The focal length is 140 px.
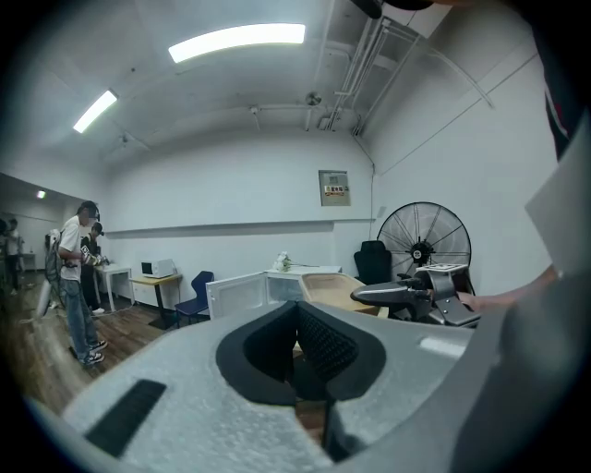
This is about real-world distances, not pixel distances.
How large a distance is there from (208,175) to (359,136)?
260.5 cm

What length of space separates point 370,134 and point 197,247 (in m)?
3.30

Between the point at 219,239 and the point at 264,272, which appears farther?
the point at 219,239

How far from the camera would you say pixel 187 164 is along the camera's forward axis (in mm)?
1836

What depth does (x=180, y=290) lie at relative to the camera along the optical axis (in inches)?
71.59

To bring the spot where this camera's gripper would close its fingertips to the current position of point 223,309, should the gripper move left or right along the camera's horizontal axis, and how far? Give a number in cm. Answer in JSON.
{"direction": "left", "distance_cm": 36.6}

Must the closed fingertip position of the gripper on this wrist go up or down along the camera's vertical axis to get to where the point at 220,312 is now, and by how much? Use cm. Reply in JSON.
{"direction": "down", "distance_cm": 33.5}

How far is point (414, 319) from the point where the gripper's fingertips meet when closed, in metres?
0.15

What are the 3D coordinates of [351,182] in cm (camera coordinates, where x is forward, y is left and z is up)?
(196.6, -87.1, 79.7)

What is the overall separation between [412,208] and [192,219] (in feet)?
8.53

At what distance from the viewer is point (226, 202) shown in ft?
6.05

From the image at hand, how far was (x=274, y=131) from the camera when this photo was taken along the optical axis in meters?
1.95

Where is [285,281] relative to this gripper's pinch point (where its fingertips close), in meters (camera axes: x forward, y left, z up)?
(0.964, 0.074, -0.318)

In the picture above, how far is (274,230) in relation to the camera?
77.21 inches

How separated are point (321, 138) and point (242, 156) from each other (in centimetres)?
130.0

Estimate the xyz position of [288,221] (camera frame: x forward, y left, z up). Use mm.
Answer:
(1873, 76, 181)

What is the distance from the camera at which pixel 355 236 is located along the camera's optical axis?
6.438ft

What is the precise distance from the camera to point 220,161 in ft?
6.14

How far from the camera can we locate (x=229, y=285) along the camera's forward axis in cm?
65.6

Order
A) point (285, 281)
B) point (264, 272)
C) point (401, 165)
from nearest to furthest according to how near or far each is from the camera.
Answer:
1. point (264, 272)
2. point (285, 281)
3. point (401, 165)

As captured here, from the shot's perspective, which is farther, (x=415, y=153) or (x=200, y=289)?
(x=200, y=289)

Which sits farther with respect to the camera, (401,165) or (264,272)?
(401,165)

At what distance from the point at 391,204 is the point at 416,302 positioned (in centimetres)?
202.8

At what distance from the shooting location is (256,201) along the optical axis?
1.87 meters

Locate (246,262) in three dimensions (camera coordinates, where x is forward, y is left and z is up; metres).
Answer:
(1.911, 0.686, -0.404)

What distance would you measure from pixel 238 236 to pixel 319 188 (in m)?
1.34

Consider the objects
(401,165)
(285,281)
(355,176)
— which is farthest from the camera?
(355,176)
